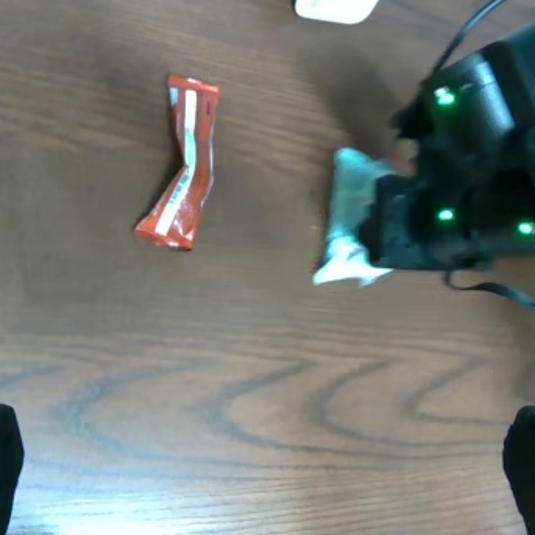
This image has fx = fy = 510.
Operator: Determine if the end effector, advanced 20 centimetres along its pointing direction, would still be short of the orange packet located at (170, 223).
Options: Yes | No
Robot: Yes
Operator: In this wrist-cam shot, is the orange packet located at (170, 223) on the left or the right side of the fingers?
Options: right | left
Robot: left
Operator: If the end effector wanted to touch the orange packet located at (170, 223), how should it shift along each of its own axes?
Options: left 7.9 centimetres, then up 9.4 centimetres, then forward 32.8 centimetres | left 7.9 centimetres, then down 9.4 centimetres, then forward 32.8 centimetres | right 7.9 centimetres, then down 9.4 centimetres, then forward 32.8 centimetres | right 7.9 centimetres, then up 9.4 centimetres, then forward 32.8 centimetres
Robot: left 7.9 centimetres, then down 9.4 centimetres, then forward 32.8 centimetres
